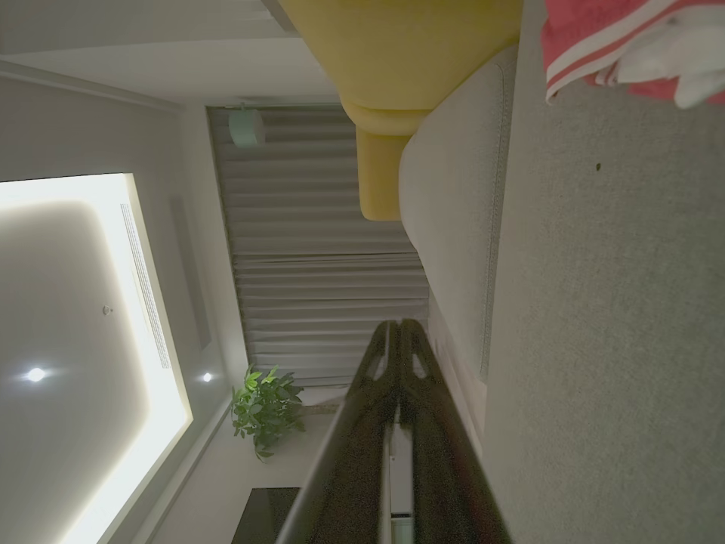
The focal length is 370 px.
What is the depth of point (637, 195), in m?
0.170
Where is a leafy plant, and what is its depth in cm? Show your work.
Position in the image: (267, 408)
Edges: (232, 414), (301, 411)
Span in the image = √((301 - 232)² + (414 - 411)²) = 69 px
Real span ≈ 62.6 cm
Distance = focal length × real span / span in the image = 370 × 62.6 / 69 = 335.7 cm
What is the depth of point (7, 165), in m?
1.767
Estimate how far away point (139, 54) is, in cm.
168.5
